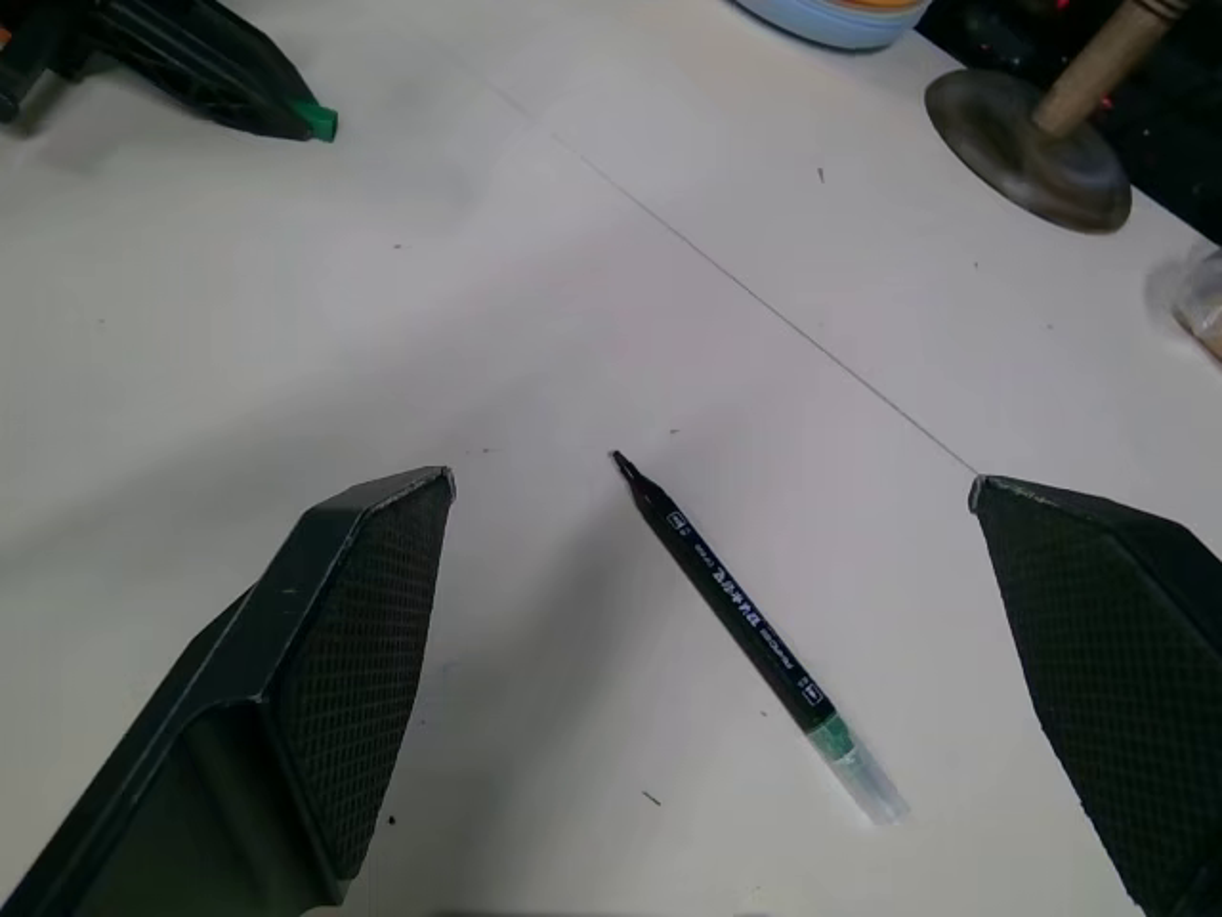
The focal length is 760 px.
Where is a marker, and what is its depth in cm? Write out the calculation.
Location: (736, 619)
Edge pixels: (617, 451), (895, 821)
Apparent size = √((895 - 617)² + (821 - 451)²) = 463 px
True size ≈ 13.9 cm
Depth = focal length · true size / apparent size = 760 · 13.9 / 463 = 22.8 cm
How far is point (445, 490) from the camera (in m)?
0.102
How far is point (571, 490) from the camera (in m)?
0.244
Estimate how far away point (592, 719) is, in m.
0.206
